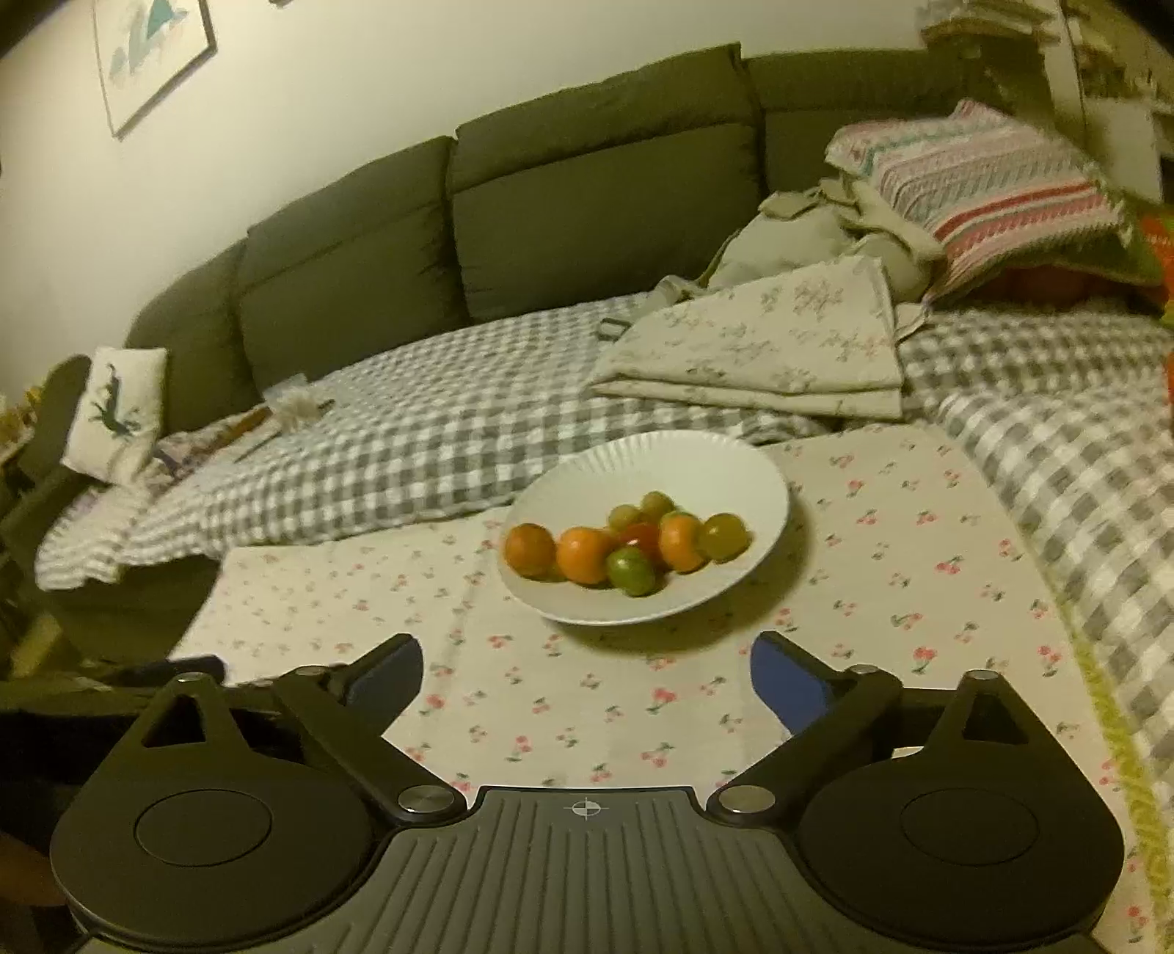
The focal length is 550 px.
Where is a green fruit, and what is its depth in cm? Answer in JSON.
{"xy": [629, 571], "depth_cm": 34.4}
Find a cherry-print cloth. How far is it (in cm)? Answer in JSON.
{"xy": [899, 564], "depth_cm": 31.2}
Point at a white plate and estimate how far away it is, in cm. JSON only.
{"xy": [711, 475], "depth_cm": 42.4}
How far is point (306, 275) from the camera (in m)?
0.992
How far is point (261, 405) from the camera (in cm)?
106.7
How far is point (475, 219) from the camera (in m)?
0.916
